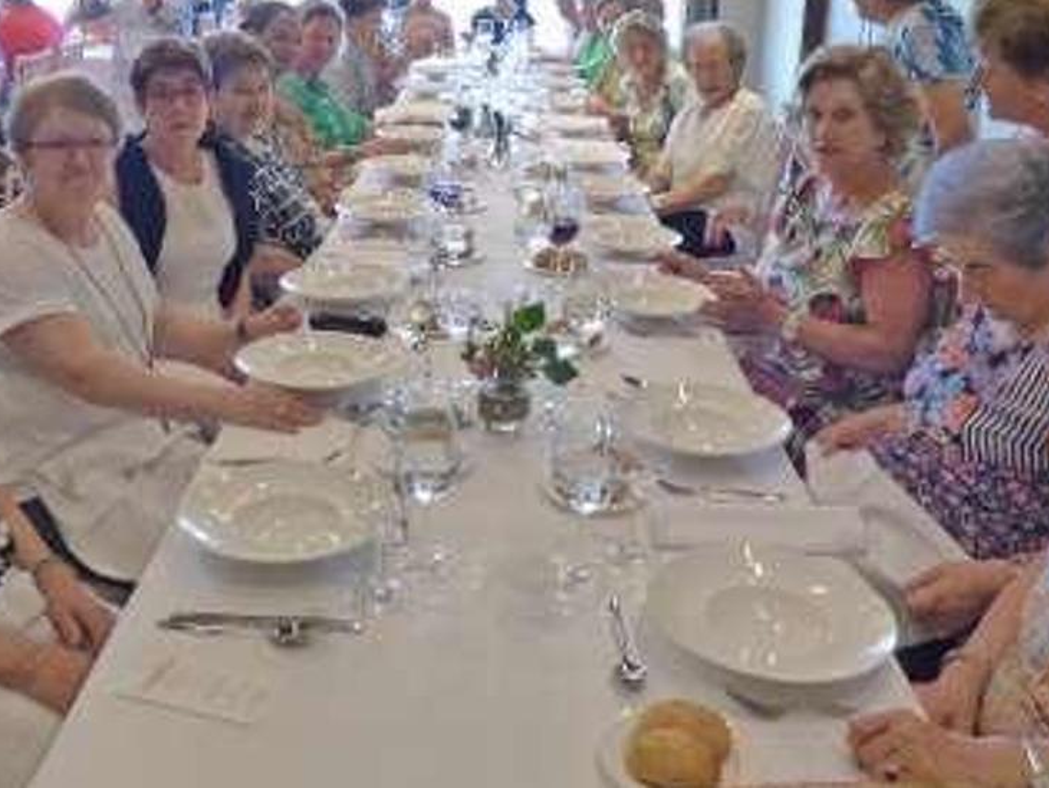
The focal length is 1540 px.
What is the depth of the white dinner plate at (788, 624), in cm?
150.2
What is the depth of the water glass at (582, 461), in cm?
185.7
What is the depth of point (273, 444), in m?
2.031
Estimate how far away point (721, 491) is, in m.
1.912
